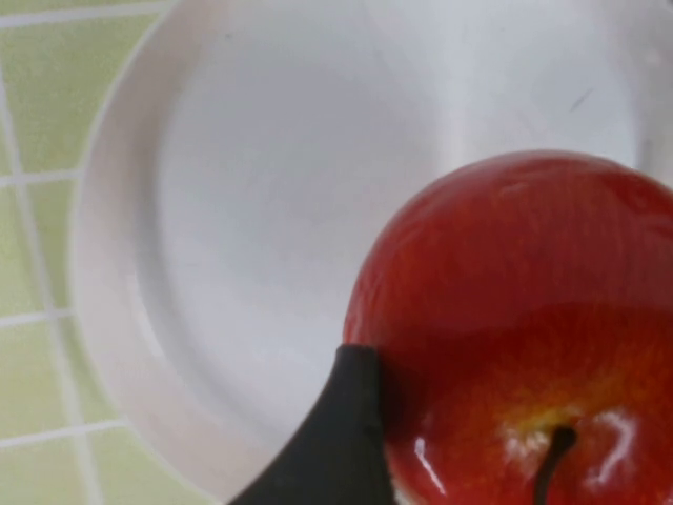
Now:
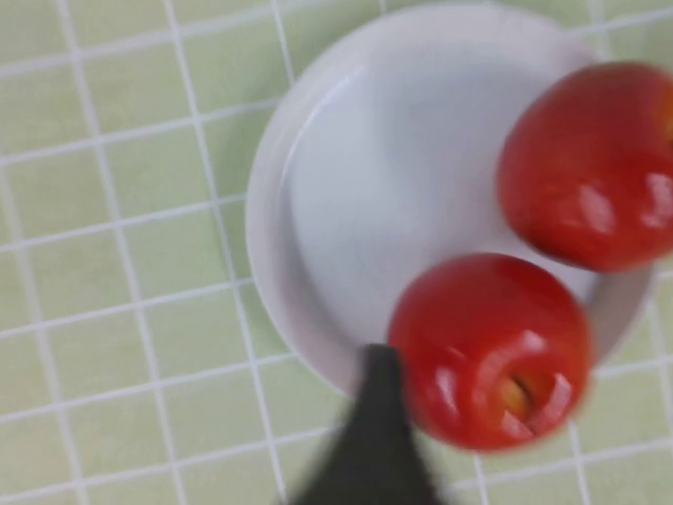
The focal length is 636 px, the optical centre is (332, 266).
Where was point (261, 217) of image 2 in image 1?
[99, 222]
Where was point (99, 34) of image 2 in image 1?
out of view
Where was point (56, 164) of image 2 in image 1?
out of view
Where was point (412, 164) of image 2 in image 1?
[368, 146]
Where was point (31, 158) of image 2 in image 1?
out of view
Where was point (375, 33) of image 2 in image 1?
out of view
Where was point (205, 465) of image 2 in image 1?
out of view
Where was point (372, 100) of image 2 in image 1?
[315, 25]
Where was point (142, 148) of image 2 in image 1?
out of view
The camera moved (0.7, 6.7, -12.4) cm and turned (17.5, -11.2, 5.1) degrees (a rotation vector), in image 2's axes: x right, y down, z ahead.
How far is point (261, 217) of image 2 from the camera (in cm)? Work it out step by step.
Match in image 1: (99, 222)
Lens distortion: small
With the camera's turn undone = (99, 222) rotated by (-17.5, 11.2, -5.1) degrees = (234, 432)
Parallax in y = 432 - 217 = 215 px
Pixels from centre = 432 - 266 = 166 px
Depth = (focal length * move down - pixels from centre * move ahead) / parallax = (636 * 6.7 - 166 * (-12.4)) / 215 = (4261.2 - (-2058.4)) / 215 = 6319.6 / 215 = 29.4 cm
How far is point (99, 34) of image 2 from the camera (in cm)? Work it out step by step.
Match in image 1: out of view, so can't triangulate
Depth ≈ 30.4 cm
